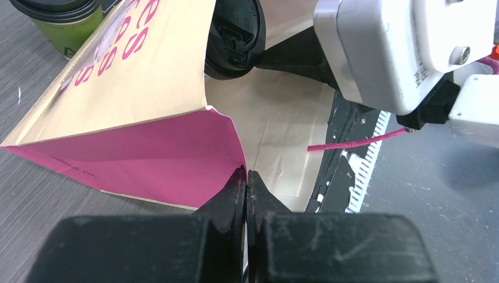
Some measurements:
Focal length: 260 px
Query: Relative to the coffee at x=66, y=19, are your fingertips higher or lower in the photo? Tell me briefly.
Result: The fingertips are lower in the photo.
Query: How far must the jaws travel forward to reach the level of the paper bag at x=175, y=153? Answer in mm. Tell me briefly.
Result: 8 mm.
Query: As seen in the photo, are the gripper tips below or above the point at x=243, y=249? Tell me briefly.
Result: The gripper tips appear above the point at x=243, y=249 in the photo.
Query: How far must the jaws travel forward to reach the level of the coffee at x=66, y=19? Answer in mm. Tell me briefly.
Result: 194 mm.
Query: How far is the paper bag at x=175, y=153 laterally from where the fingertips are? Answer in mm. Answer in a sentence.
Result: It comes to 41 mm to the left.
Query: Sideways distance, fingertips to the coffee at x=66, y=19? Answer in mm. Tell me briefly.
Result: About 194 mm to the left.
